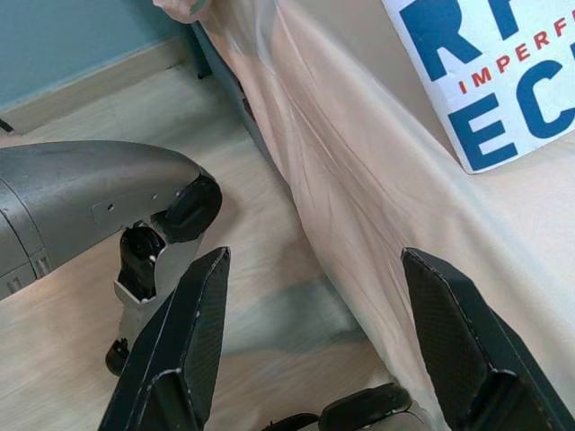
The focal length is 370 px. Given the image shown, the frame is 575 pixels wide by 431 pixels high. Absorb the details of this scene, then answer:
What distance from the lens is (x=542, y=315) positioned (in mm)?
165

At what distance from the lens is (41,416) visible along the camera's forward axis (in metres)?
0.603

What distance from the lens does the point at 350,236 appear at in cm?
32.5

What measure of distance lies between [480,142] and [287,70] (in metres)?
0.180

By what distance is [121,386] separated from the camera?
0.215 ft

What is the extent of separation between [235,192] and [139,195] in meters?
0.418

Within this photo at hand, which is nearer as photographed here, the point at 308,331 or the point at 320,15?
the point at 320,15

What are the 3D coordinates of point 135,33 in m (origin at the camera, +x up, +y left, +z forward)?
(0.394, 0.334, 0.813)

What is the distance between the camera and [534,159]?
0.188 meters

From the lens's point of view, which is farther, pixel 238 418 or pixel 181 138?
pixel 181 138

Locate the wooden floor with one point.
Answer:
(67, 310)

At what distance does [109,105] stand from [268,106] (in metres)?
0.643

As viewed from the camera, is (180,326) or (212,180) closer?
(180,326)

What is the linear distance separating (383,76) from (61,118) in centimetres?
87.1

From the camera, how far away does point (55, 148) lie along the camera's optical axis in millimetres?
270

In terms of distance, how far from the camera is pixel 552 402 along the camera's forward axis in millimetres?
63

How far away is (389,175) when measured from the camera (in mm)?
232

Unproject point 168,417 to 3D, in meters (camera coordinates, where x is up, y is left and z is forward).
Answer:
(-0.039, 0.022, 0.069)
